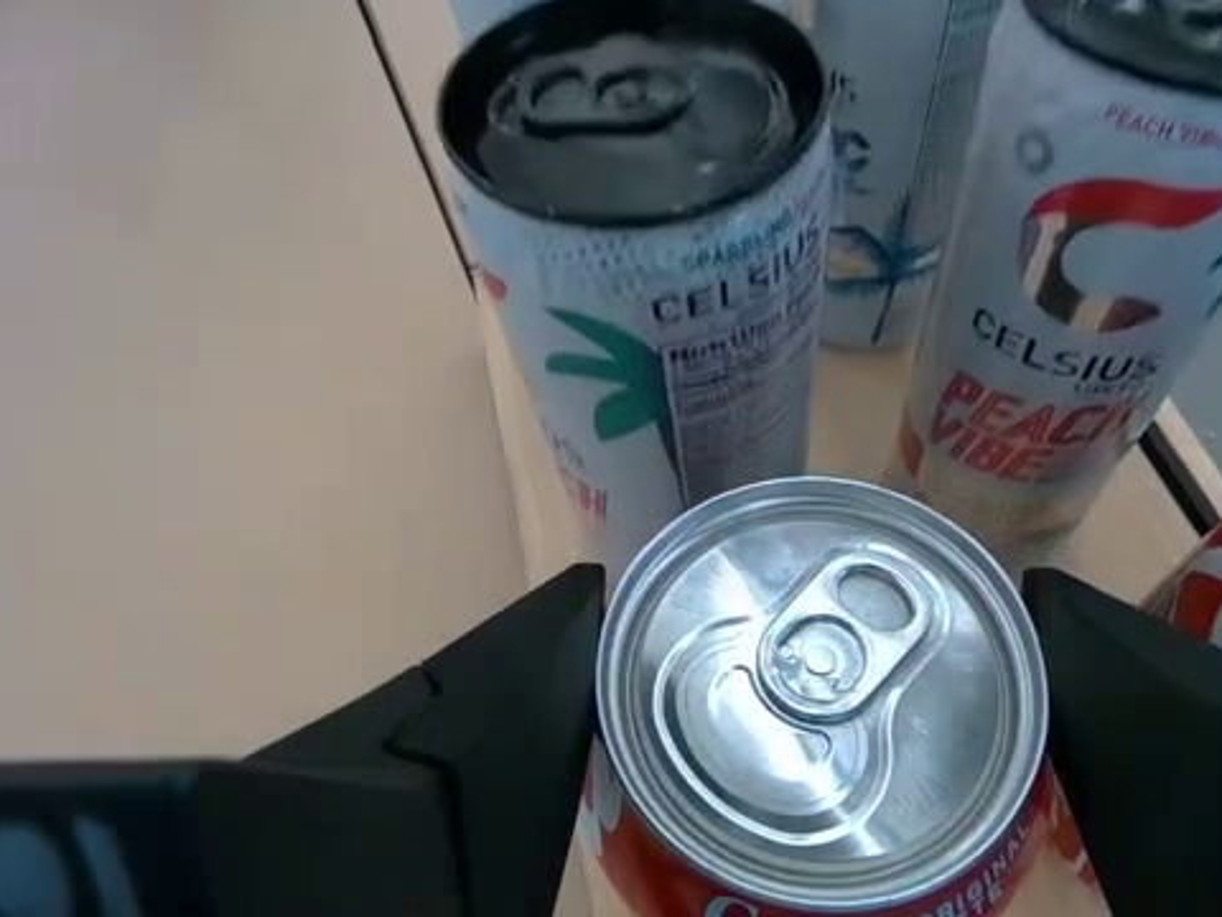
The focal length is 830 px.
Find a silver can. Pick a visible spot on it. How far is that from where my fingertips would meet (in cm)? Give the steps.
Where the fingertips would meet: pixel (816, 602), depth ≈ 10.9 cm
Silver can: pixel (821, 666), depth ≈ 9.4 cm
Ahead = object depth − fingertip depth = 9.4 − 10.9 = -1.5 cm
Right of the fingertips ≈ -0.1 cm
Down from the fingertips ≈ 0.5 cm
Total distance = √(ahead² + right² + down²) = √((-1.5)² + (-0.1)² + 0.5²) = 1.6 cm
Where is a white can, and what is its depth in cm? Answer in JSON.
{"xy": [907, 49], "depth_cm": 19.3}
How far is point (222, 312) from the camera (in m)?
0.36
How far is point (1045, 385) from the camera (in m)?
0.17
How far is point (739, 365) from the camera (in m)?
0.13
